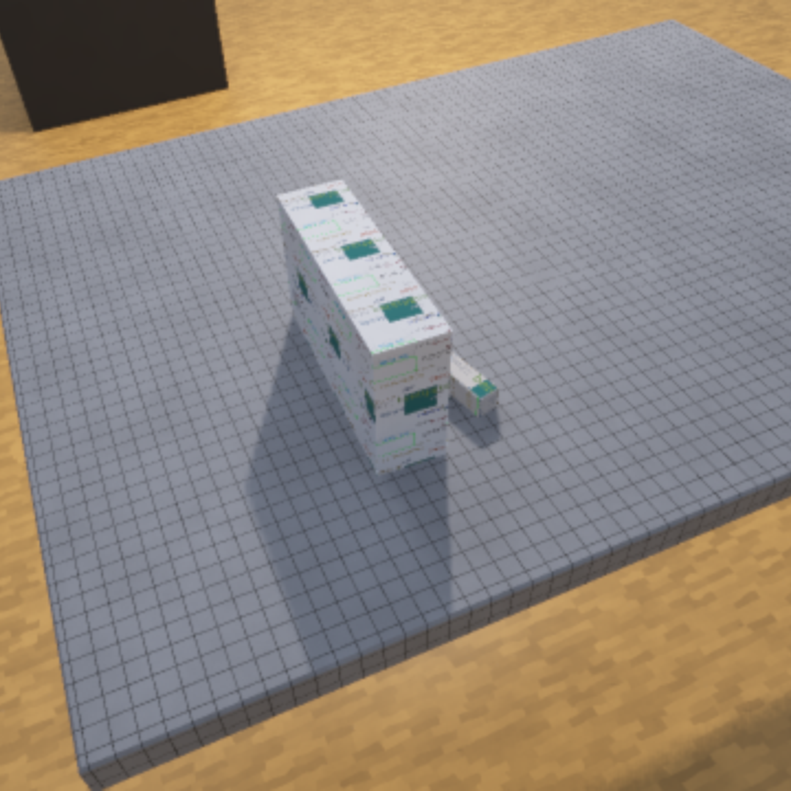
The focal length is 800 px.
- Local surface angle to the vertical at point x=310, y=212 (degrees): 90 degrees
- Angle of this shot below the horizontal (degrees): 45 degrees
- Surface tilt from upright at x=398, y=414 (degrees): 0 degrees
